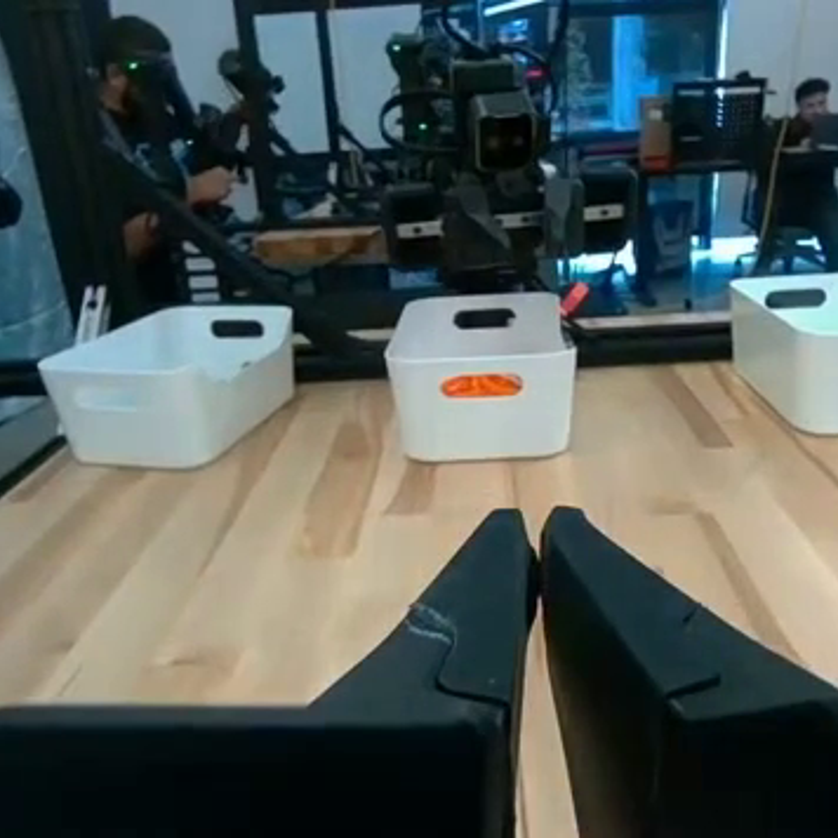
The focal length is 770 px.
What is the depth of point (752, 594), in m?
0.40
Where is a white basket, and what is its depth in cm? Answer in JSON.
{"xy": [170, 387], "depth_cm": 55.5}
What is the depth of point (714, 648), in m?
0.07
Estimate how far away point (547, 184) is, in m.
0.55
